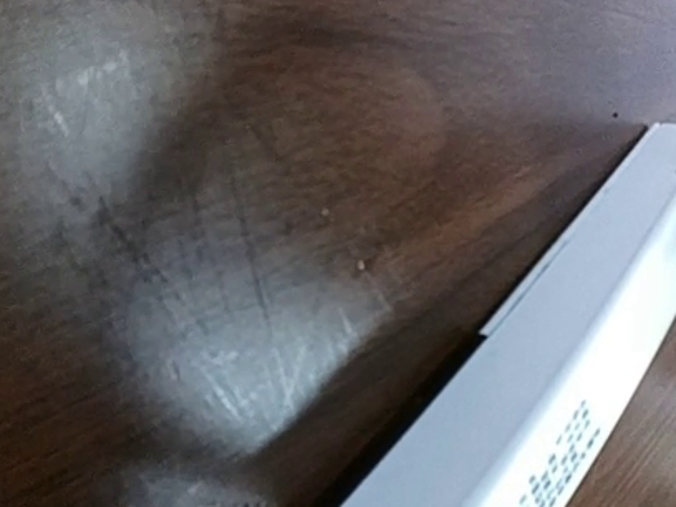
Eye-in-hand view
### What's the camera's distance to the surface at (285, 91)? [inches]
About 2.9 in from the camera.

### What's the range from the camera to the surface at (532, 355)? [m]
That's 0.093 m.

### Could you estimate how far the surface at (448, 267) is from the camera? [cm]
10.0 cm, roughly.

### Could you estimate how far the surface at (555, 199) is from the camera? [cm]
I'd say 12.0 cm.

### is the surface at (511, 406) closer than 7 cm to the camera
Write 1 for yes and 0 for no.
0

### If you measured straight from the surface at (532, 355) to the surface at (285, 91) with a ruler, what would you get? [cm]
They're about 6.1 cm apart.

